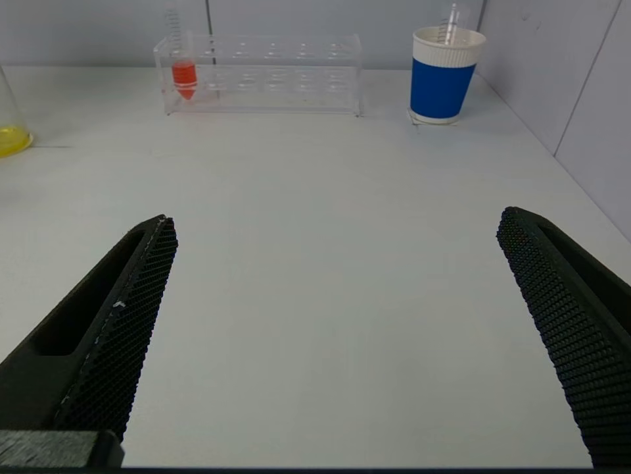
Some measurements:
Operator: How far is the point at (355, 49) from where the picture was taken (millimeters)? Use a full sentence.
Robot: The z-distance from the camera to the point at (355, 49) is 580 millimetres.
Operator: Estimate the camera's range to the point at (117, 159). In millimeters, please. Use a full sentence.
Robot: Measured from the camera, the point at (117, 159) is 429 millimetres away.
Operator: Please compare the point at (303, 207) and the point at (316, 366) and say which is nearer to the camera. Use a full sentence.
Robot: Comparing the point at (303, 207) with the point at (316, 366), the nearer to the camera is the point at (316, 366).
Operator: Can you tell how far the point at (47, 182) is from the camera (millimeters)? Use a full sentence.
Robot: The scene depth at the point at (47, 182) is 393 millimetres.
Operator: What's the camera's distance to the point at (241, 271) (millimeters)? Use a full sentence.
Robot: The scene depth at the point at (241, 271) is 307 millimetres.
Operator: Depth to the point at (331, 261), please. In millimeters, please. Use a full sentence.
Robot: Judging by eye, the point at (331, 261) is 317 millimetres from the camera.
